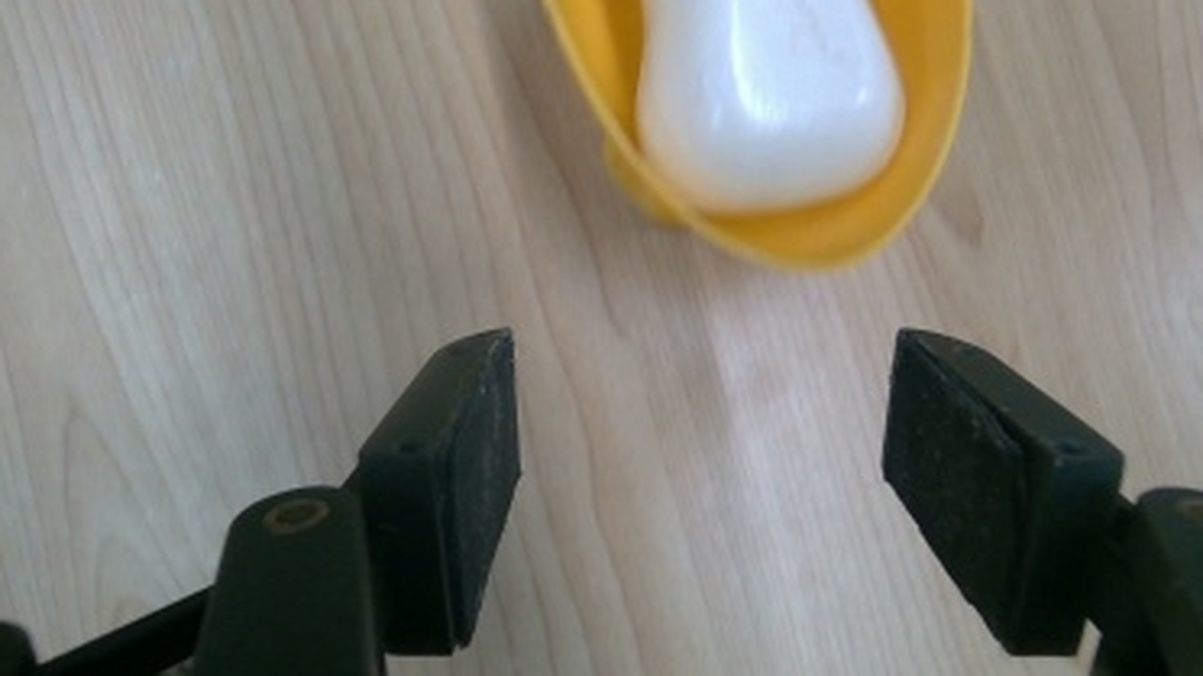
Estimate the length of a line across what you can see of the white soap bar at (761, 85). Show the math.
True size: about 4.9 cm
Endpoints: (641, 85), (900, 85)
Apparent size = 900 - 641 = 259 px
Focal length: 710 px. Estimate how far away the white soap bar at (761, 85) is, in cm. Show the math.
Depth = focal length * true size / apparent size = 710 * 4.9 / 259 = 13.4 cm
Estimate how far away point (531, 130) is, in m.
0.172
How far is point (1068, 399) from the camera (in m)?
0.181
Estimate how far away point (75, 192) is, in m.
0.163
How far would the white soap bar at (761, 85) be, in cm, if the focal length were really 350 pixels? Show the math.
Depth = focal length * true size / apparent size = 350 * 4.9 / 259 = 6.6 cm
